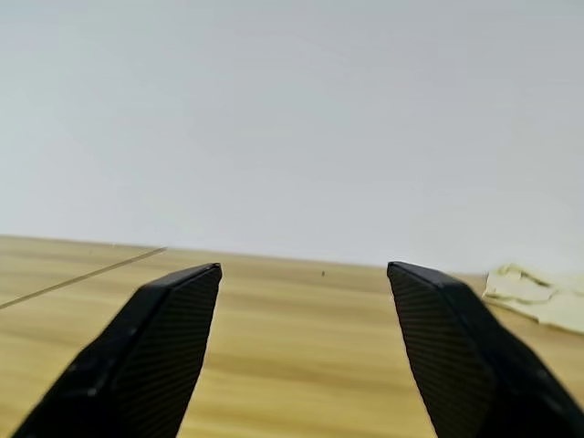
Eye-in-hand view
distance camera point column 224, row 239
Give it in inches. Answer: about 26.0 inches
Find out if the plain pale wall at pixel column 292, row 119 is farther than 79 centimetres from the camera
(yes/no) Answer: no
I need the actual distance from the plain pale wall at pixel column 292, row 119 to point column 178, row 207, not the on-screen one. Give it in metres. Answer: about 0.331 metres
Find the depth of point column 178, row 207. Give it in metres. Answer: about 0.651 metres
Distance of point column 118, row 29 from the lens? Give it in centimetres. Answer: about 57.5 centimetres
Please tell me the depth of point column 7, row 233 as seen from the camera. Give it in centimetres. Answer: about 72.6 centimetres
